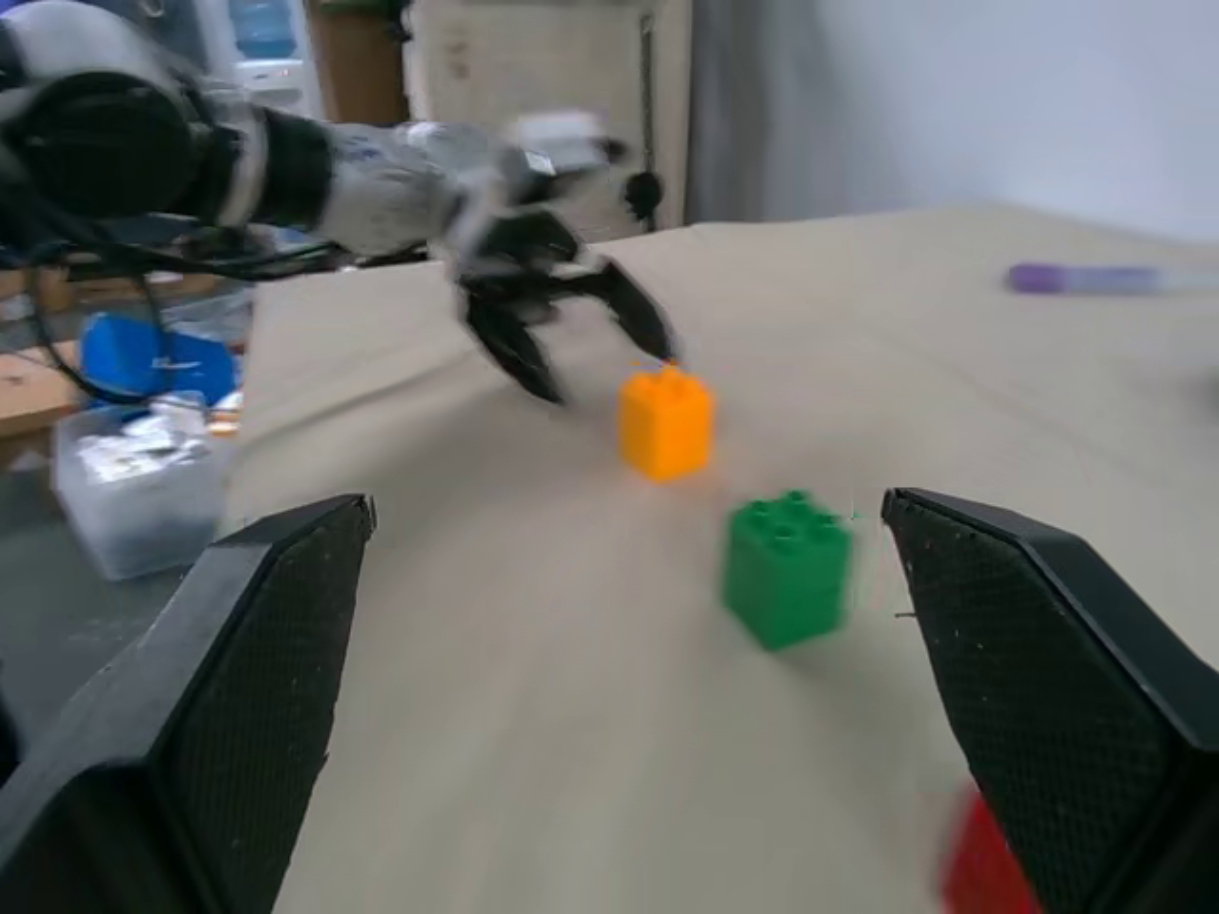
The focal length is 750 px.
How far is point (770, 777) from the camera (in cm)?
20.4
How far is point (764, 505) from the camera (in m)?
0.25
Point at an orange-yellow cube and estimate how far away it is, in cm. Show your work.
Position in the image: (667, 419)
Edge pixels: (666, 366), (666, 480)
Span in the image = 480 - 366 = 114 px
True span ≈ 5.2 cm
Distance from the camera = focal length × true span / span in the image = 750 × 5.2 / 114 = 34.2 cm
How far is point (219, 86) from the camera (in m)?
0.31
